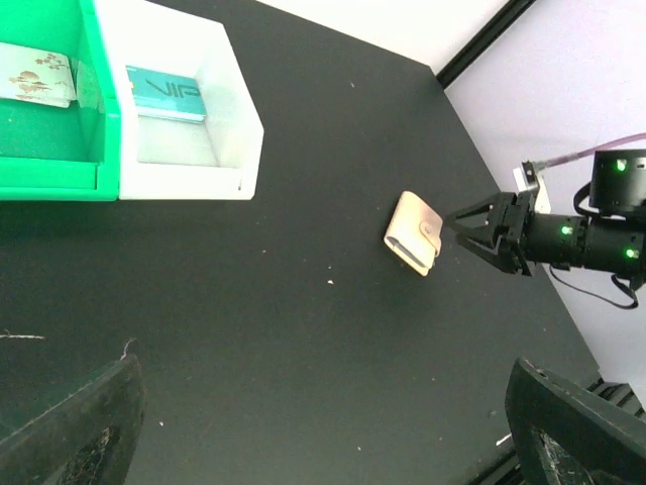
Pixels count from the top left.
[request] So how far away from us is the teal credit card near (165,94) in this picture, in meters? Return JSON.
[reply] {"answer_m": 0.403}
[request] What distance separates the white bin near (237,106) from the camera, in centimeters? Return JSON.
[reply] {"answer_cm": 37.4}
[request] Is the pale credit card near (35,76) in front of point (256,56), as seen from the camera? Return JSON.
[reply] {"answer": true}
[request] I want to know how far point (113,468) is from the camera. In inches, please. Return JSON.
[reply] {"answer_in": 3.2}
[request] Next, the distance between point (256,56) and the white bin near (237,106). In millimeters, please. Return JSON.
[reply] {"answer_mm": 217}
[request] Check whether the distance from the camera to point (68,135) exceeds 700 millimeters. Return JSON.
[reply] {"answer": false}
